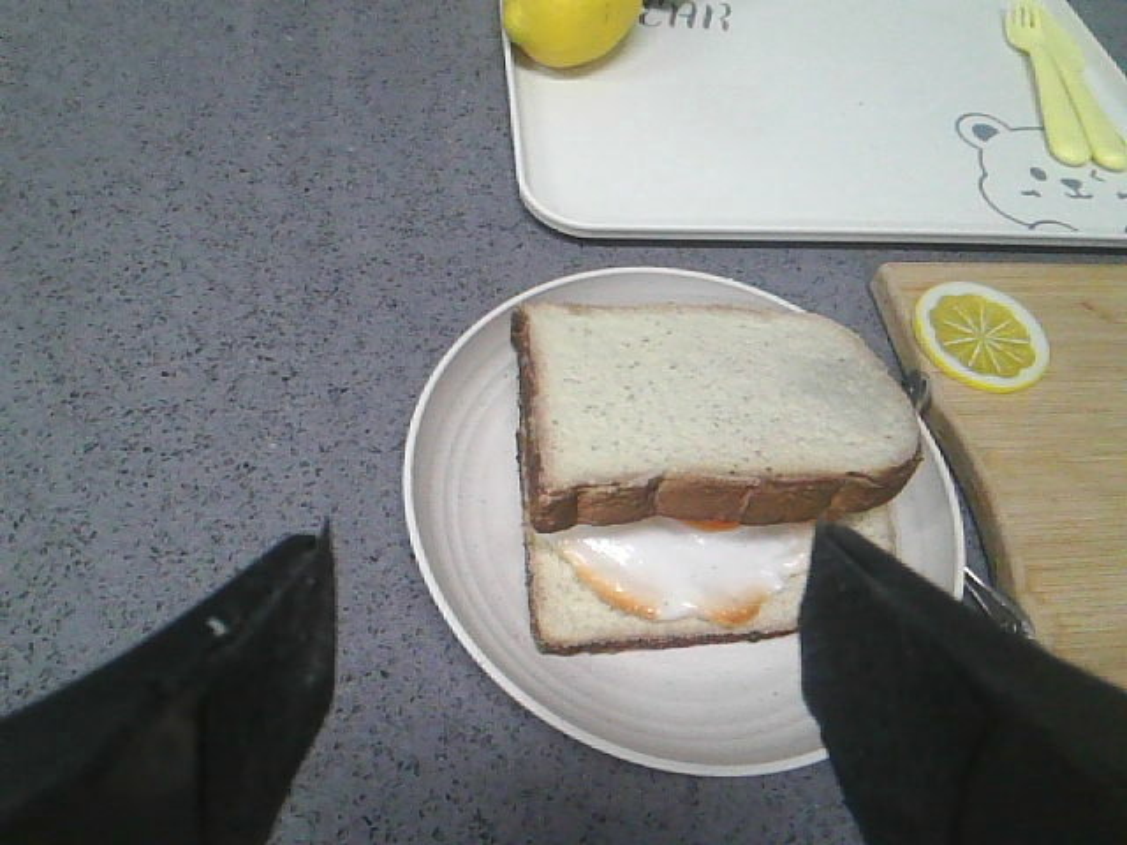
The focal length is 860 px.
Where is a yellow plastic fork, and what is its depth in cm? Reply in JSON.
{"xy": [1066, 139], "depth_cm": 49.3}
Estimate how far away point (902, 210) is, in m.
0.45
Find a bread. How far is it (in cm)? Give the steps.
Position in the image: (687, 412)
Edge pixels: (520, 417), (909, 405)
Apparent span = sqrt((909 - 520)^2 + (417 - 405)^2) = 389 px
Real span: about 14.3 cm
Distance from the camera = focal length * real span / apparent span = 860 * 14.3 / 389 = 31.6 cm
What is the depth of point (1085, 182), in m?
0.48
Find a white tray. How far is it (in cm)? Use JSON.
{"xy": [812, 118], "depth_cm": 48.7}
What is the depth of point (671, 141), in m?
0.46
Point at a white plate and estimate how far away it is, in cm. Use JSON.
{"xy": [710, 708], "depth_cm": 28.6}
